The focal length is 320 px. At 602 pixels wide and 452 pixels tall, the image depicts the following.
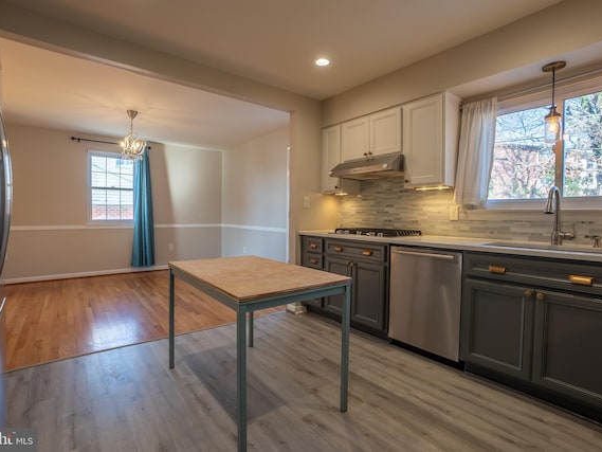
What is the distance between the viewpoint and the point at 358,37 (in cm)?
235

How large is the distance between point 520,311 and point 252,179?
464 centimetres

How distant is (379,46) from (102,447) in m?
3.02

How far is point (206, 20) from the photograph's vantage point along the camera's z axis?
7.13ft

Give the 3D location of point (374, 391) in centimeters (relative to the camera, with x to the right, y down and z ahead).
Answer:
(45, 102, 199)

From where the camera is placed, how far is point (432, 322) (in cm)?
235

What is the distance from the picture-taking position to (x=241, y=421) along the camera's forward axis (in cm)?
143

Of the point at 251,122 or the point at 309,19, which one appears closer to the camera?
the point at 309,19

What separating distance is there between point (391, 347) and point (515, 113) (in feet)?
6.93

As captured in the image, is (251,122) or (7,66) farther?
(251,122)

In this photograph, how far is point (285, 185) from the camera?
16.3 feet

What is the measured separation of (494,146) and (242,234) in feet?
14.8

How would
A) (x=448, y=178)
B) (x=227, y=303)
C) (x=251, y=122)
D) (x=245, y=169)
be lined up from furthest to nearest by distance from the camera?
(x=245, y=169), (x=251, y=122), (x=448, y=178), (x=227, y=303)

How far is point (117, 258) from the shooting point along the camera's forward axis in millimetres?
5652

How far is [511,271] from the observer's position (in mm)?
1956

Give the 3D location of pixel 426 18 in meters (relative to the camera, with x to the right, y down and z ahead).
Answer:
(0.83, -1.36, 2.11)

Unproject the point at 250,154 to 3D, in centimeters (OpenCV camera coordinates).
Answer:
(-92, -130, 582)

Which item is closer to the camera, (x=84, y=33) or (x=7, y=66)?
(x=84, y=33)

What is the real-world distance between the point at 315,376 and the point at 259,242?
3.65 m

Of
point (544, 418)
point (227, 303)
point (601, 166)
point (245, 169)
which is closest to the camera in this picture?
point (227, 303)

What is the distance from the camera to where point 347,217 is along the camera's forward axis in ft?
12.3

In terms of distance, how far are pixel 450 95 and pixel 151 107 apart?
3319mm

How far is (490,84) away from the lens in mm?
2435
